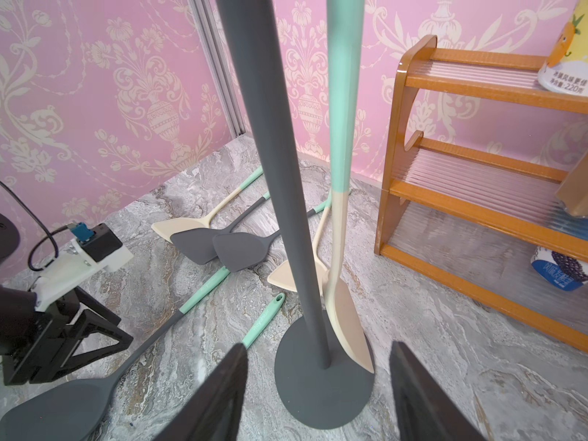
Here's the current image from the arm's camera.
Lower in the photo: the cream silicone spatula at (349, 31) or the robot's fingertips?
the robot's fingertips
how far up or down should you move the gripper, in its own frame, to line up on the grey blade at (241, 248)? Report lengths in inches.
down: 6.8 inches
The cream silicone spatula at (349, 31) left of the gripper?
no
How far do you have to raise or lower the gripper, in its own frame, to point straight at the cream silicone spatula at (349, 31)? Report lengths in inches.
up: 4.1 inches
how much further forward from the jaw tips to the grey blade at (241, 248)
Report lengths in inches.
12.9 inches
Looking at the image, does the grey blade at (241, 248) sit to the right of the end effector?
no
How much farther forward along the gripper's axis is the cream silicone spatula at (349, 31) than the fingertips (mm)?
43 millimetres
